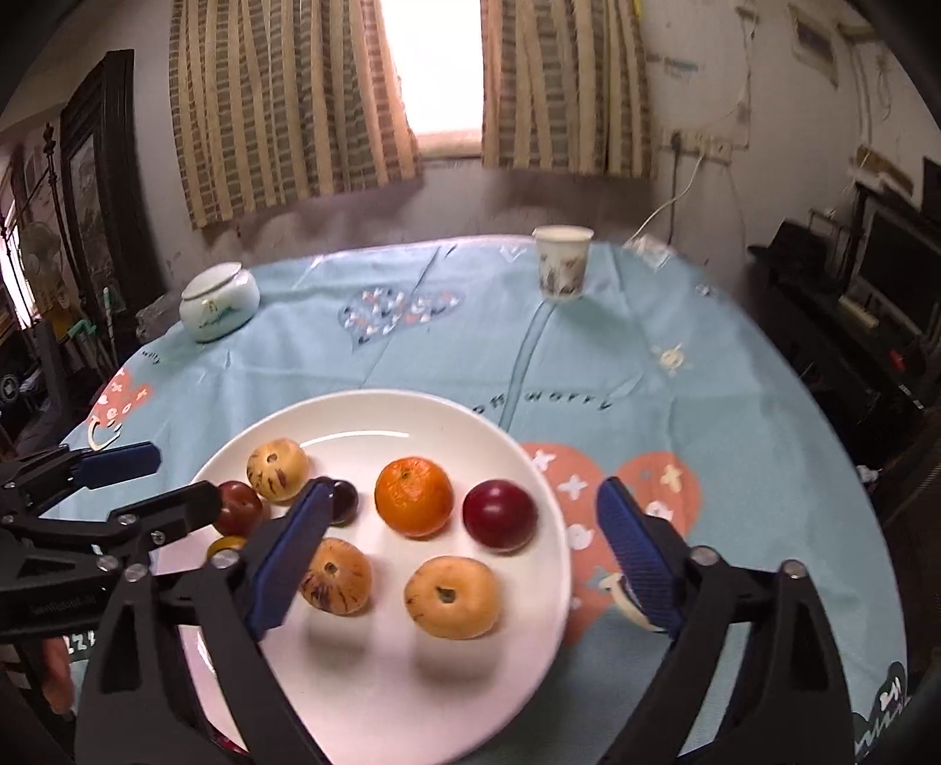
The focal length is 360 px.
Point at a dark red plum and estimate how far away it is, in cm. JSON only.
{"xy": [500, 515], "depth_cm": 17.2}
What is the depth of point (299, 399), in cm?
32.1
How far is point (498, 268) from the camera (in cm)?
50.5
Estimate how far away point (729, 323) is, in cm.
32.9
